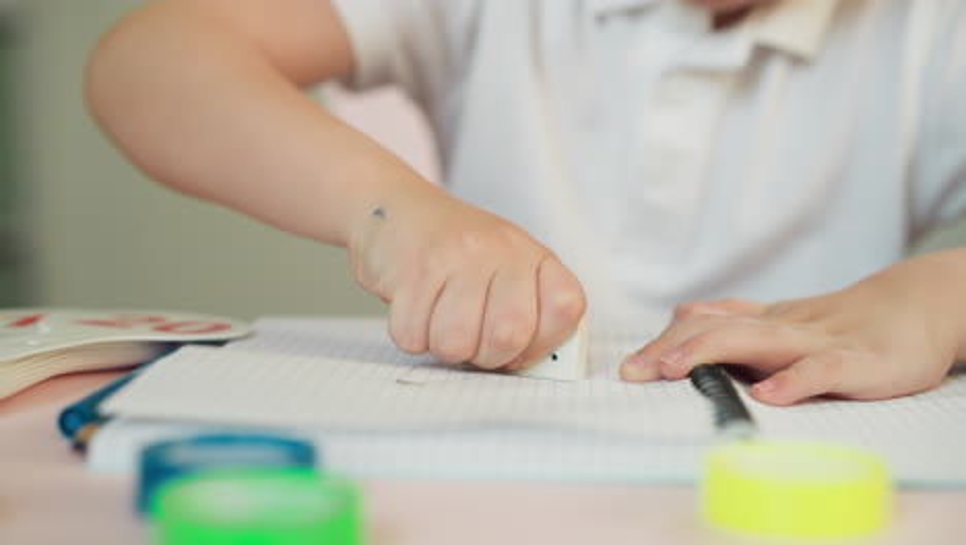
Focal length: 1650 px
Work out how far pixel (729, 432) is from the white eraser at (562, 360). ~10.7 centimetres.
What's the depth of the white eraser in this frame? ~60.5 centimetres.
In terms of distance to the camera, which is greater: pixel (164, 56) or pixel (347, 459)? Pixel (164, 56).
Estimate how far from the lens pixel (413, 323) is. ~60.2 centimetres.
